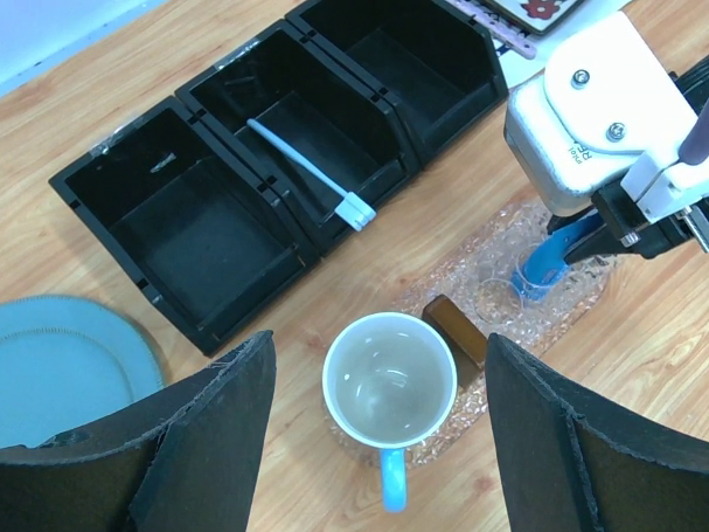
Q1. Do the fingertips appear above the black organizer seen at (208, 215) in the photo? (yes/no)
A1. No.

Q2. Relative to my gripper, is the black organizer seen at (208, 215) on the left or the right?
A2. Left.

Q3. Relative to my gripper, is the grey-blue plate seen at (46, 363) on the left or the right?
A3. Left.

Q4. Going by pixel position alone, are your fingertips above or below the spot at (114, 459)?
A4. Above.

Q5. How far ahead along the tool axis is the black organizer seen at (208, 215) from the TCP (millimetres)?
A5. 261 millimetres.

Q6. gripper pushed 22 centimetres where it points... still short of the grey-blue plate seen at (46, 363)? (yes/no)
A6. No.

